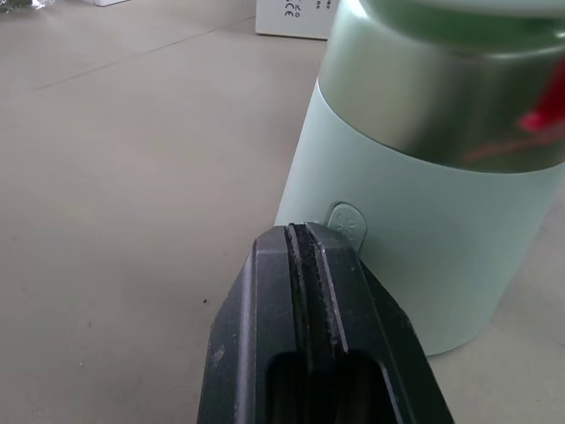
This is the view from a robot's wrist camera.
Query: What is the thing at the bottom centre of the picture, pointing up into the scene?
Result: A black gripper finger
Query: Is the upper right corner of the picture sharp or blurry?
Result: Blurry
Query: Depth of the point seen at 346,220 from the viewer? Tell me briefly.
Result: The depth is 3.7 inches.
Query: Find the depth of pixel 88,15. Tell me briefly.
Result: Maybe 11.9 inches.
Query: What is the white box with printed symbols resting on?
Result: The white box is resting on the grey-beige surface.
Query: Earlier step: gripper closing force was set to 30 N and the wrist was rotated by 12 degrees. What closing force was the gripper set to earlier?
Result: The gripper closing force was set to 30 N.
